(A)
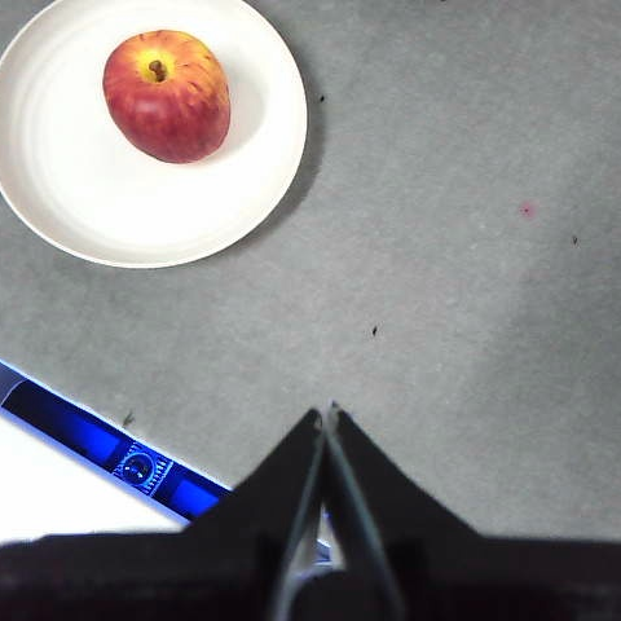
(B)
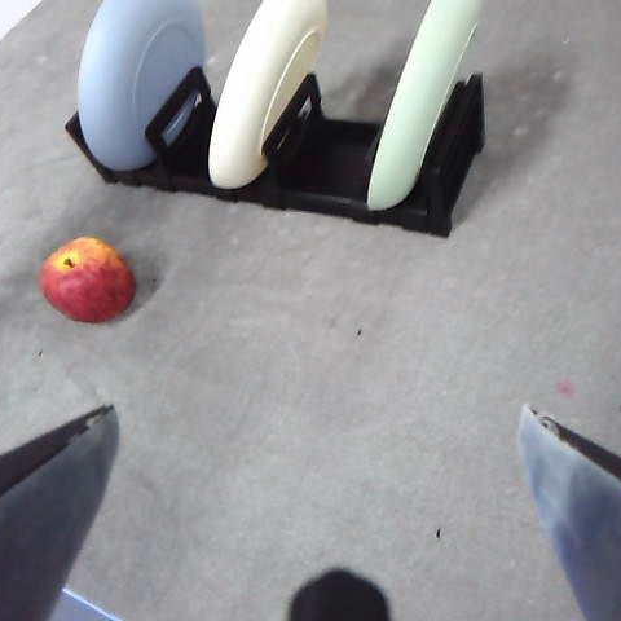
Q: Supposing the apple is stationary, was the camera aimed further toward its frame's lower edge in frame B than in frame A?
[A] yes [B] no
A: B
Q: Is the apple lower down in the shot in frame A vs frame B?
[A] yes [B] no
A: B
